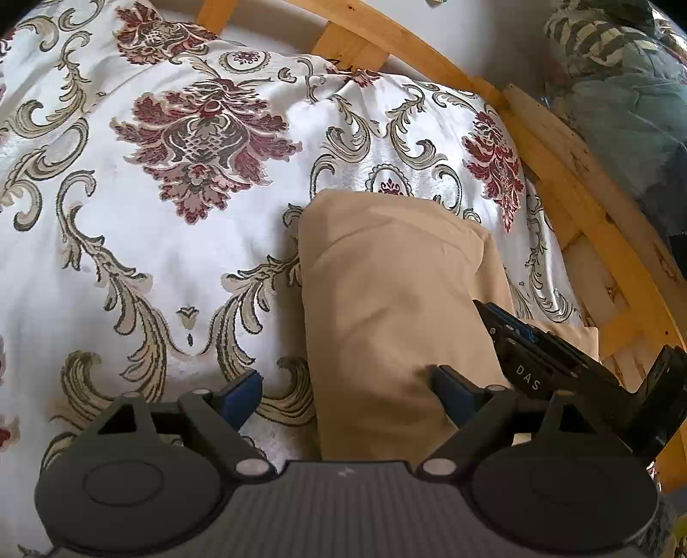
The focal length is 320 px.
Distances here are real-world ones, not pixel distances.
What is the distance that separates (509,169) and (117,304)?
1.673 feet

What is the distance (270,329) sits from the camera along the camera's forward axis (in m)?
0.199

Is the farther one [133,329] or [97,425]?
[133,329]

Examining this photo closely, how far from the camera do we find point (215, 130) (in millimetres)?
235

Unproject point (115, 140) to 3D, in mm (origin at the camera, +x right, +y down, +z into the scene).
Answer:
(-188, -127, 182)

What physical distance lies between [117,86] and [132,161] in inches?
4.71

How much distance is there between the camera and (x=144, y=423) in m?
0.069

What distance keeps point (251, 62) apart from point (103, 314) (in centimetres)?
35.7

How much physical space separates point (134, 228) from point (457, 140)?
0.389 metres

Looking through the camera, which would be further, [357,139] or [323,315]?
[357,139]

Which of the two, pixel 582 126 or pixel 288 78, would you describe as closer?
pixel 288 78

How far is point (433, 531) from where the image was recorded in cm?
4.1

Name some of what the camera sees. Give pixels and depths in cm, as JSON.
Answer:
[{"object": "floral satin cover", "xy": [171, 240], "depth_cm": 19.0}]

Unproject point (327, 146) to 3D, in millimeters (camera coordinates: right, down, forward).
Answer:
(-21, -152, 295)

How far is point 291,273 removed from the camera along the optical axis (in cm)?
23.2

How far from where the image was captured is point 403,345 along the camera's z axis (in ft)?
0.470

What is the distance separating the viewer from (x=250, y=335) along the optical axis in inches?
7.46

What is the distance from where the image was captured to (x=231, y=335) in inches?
7.21
